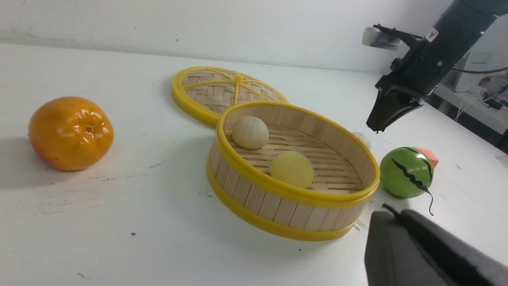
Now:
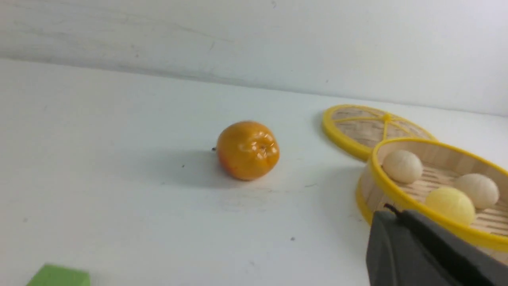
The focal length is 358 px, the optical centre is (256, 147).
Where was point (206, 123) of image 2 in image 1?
[22, 100]
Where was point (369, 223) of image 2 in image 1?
[219, 198]
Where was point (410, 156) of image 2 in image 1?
[256, 122]
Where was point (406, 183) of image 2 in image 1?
[255, 149]
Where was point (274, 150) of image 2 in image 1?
[105, 130]
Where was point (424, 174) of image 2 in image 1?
[272, 137]
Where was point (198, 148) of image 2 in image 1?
[9, 135]
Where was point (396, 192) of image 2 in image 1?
[240, 162]
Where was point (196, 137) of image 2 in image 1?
[7, 120]
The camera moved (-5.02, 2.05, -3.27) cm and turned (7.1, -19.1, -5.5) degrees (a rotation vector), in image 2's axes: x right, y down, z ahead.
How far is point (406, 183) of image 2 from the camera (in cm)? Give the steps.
In image 1: (255, 149)
Lens distortion: small
Without the rotation = (255, 149) rotated by (-7.1, 19.1, 5.5) degrees = (377, 201)
Shift in x = 377 - 406 = -29 px
Pixels from centre = 377 - 256 = 121 px
Depth = (focal length * move right - pixels from centre * move ahead) / shift = (358 * (-5.02) - 121 * (-3.27)) / (-29) = (-1797.16 - (-395.67)) / (-29) = -1401.49 / (-29) = 48.3 cm
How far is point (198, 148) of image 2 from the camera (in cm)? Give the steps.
In image 1: (9, 135)
Lens distortion: small
Without the rotation = (9, 135) rotated by (-7.1, 19.1, 5.5) degrees = (157, 163)
Shift in x = 157 - 198 = -41 px
Pixels from centre = 157 - 256 = -99 px
Depth = (focal length * move right - pixels from centre * move ahead) / shift = (358 * (-5.02) - (-99) * (-3.27)) / (-41) = (-1797.16 - 323.73) / (-41) = -2120.89 / (-41) = 51.7 cm
